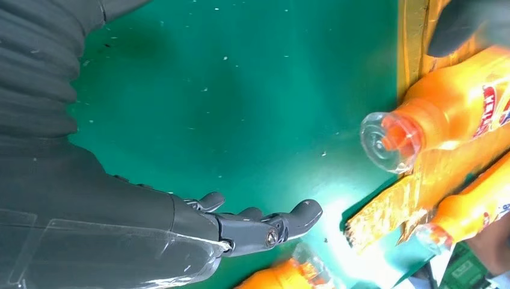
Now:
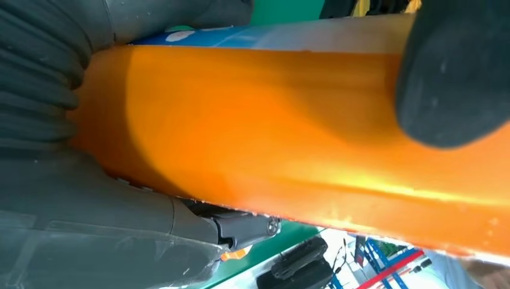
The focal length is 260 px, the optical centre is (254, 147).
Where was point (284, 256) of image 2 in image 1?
out of view
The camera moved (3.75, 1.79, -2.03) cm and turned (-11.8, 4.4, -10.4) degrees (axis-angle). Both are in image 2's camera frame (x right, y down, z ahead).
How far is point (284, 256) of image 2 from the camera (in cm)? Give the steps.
Same point in image 1: out of view, so can't triangulate
Depth by eye ≈ 78.3 cm
